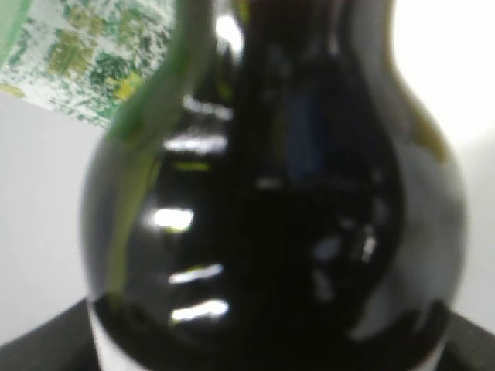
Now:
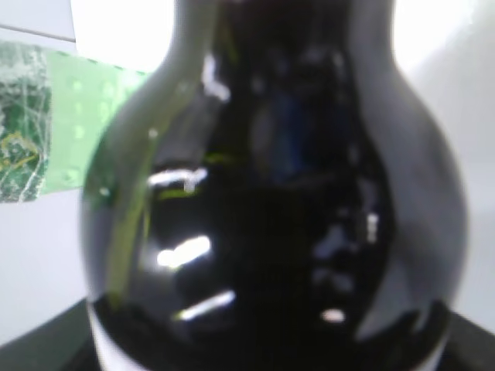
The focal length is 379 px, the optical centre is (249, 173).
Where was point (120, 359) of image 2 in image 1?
on the gripper
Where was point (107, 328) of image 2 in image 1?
on the gripper
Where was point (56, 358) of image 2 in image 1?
on the gripper
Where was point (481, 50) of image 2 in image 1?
out of view
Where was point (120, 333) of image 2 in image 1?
on the gripper
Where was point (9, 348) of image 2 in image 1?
on the gripper
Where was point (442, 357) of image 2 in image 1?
on the gripper
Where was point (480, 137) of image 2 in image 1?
out of view
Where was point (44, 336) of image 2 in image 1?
on the gripper
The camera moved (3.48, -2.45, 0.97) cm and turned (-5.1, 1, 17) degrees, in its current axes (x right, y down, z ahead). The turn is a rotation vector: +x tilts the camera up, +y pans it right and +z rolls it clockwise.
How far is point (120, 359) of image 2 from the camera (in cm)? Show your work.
In image 1: it moves with the camera, so can't triangulate
Depth by eye ≈ 8.2 cm
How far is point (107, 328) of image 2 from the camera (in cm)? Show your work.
In image 1: it moves with the camera, so can't triangulate
Depth by eye ≈ 7.6 cm
